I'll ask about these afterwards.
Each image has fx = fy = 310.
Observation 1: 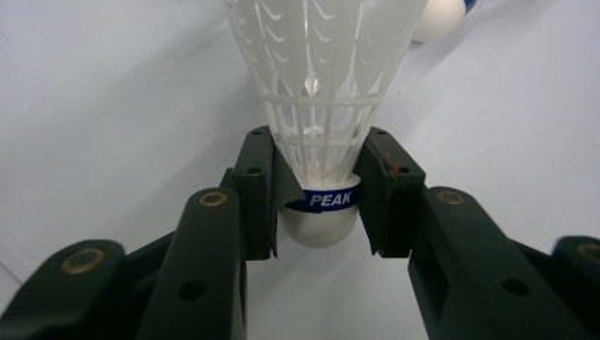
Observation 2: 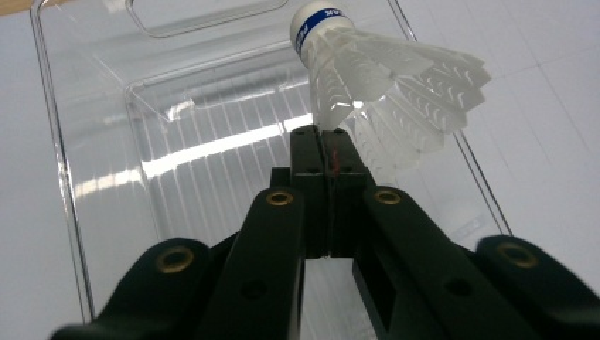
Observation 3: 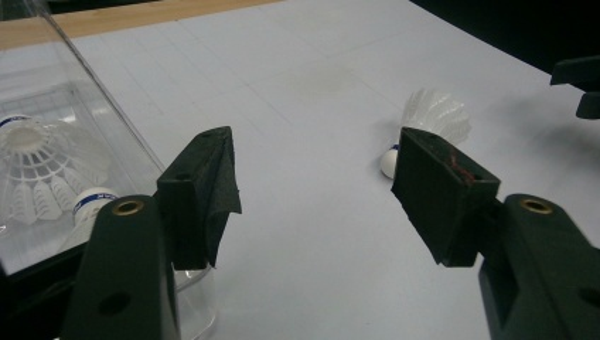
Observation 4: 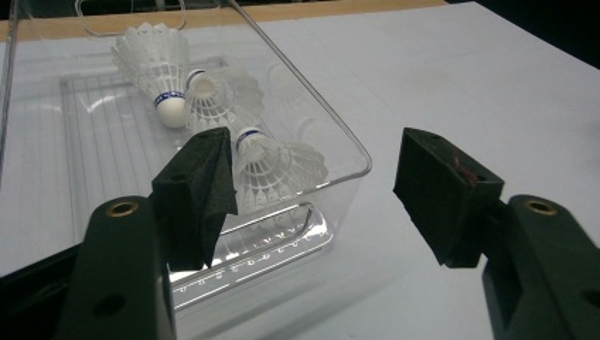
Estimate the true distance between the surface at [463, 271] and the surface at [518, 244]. 16.6 cm
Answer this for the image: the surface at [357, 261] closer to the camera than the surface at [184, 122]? yes
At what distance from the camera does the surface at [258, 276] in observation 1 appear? 11.6 cm
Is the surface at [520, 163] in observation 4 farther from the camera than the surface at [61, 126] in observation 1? yes
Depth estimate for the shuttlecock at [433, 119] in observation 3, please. 25.5 cm
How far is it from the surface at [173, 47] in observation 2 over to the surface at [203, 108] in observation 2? 5.2 cm
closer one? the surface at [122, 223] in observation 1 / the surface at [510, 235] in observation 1 the surface at [122, 223] in observation 1
